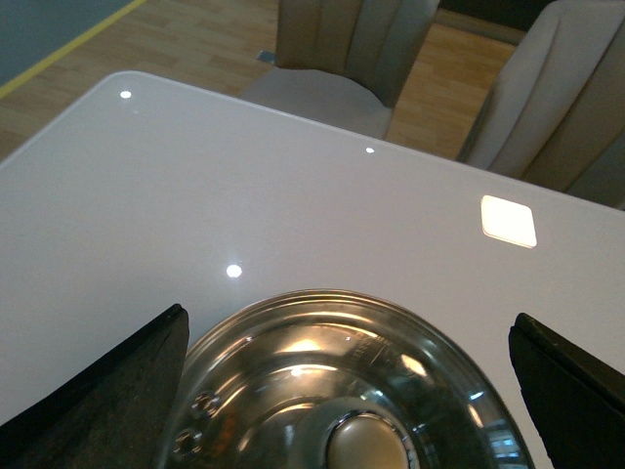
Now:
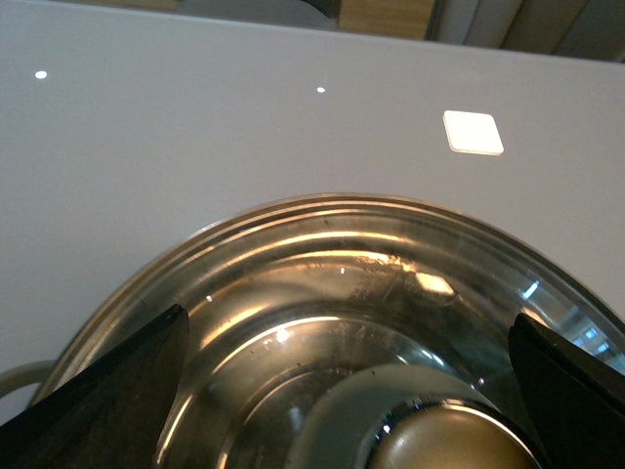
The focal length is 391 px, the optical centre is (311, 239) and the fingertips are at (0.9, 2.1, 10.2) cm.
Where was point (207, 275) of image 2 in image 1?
[259, 326]
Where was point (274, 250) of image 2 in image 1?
[305, 317]
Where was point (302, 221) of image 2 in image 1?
[326, 303]
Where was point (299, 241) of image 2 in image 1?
[322, 315]
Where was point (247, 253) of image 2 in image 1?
[288, 316]
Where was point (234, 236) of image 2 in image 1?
[283, 305]
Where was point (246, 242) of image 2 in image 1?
[289, 309]
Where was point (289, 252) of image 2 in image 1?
[314, 320]
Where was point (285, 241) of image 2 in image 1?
[313, 313]
